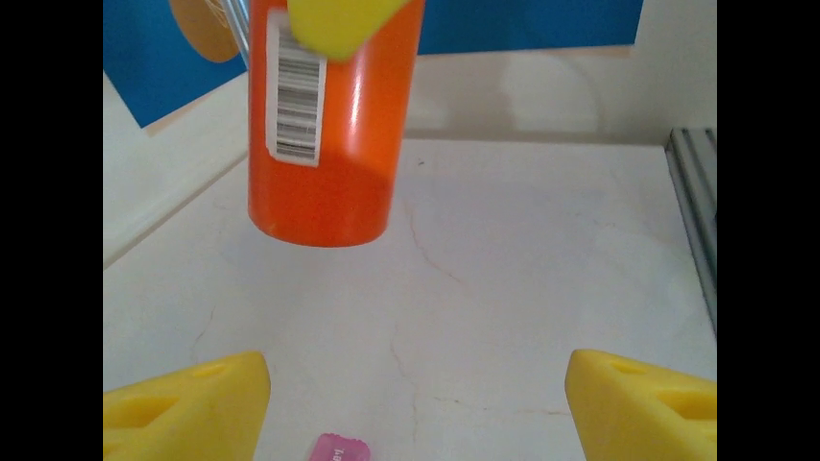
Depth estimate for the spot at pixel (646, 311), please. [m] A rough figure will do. 0.34 m
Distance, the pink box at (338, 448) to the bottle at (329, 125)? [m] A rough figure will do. 0.25 m
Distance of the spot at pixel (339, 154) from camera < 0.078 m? Nope
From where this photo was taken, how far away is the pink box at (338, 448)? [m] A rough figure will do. 0.27 m
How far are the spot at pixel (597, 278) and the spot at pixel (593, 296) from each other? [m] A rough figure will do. 0.03 m
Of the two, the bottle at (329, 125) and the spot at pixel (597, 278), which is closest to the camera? The bottle at (329, 125)
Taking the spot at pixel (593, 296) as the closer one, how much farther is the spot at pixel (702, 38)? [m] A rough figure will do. 0.14 m
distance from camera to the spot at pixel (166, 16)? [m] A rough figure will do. 0.58 m
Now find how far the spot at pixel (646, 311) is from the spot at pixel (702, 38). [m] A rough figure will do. 0.40 m
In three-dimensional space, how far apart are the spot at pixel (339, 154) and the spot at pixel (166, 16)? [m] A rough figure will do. 0.66 m
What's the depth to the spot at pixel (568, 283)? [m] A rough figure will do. 0.38 m
